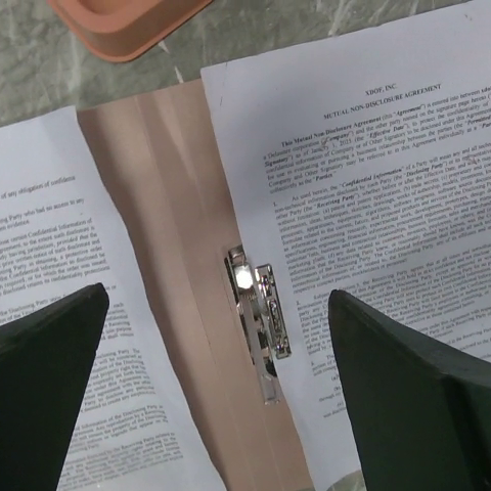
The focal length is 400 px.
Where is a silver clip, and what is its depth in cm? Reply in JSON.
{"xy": [254, 285], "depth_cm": 26.0}
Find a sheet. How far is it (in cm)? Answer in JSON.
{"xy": [388, 150], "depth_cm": 25.0}
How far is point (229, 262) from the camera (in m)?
0.256
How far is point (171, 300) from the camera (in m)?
0.259
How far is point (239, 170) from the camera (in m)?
0.241
